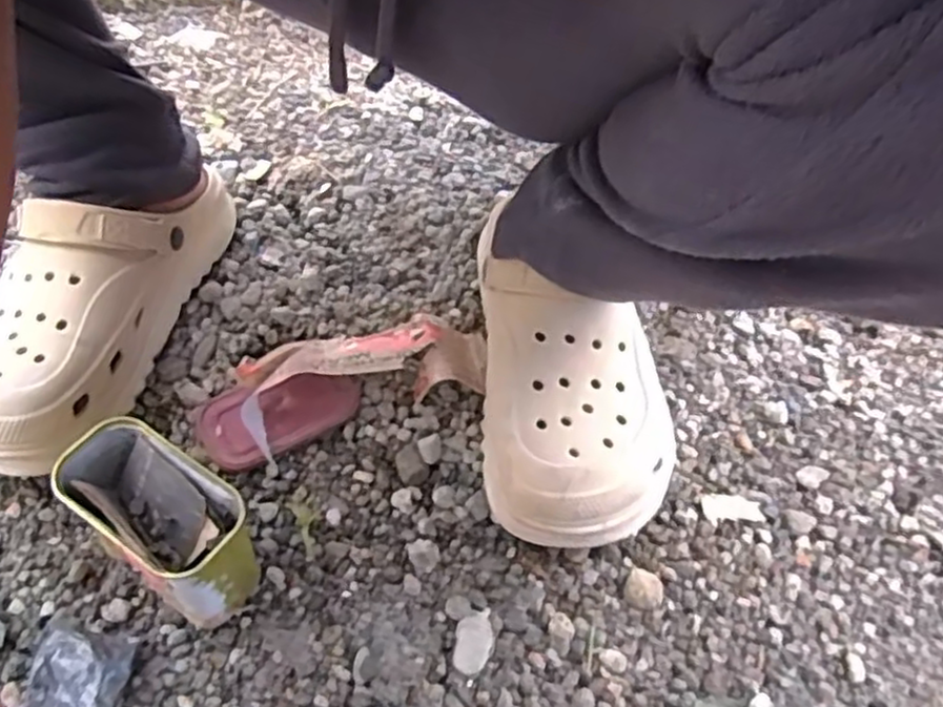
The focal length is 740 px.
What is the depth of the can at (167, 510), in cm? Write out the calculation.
Endpoints: (82, 437), (253, 595)
Physical size ≈ 12.6 cm
Size in pixels = √((253 − 82)² + (595 − 437)²) = 233 px
Depth = focal length × physical size ÷ size in pixels = 740 × 12.6 ÷ 233 = 40.0 cm
